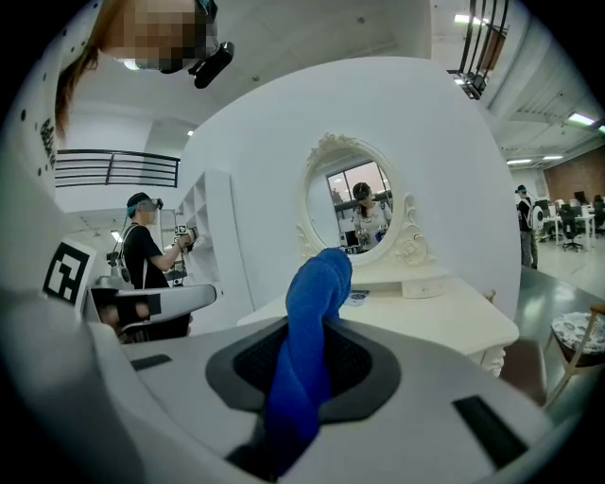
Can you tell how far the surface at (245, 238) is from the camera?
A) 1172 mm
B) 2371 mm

A

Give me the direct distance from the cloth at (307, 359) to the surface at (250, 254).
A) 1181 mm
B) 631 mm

A

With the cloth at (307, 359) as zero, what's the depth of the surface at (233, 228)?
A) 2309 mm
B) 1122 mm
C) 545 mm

B

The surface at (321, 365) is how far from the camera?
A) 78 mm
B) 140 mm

A

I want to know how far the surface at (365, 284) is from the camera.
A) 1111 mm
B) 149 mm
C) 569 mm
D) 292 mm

C

